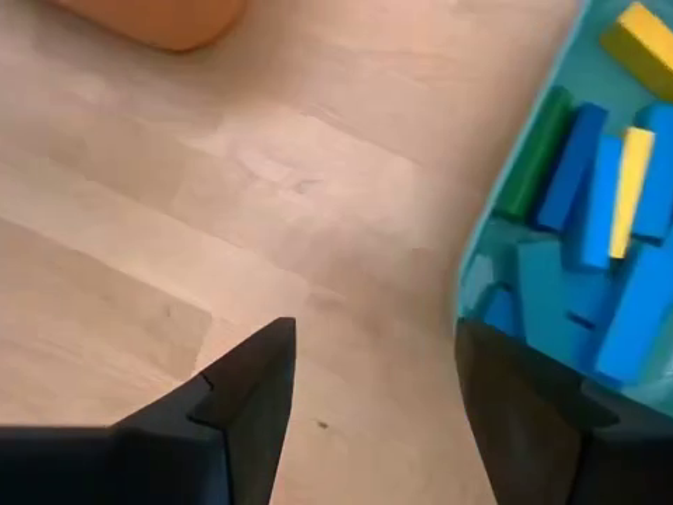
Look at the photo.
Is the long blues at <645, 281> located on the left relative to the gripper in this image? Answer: No.
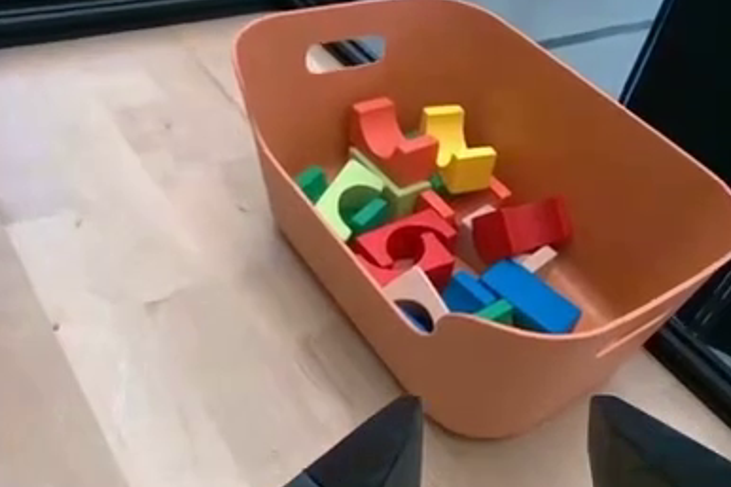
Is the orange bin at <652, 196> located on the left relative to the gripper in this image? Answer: No.
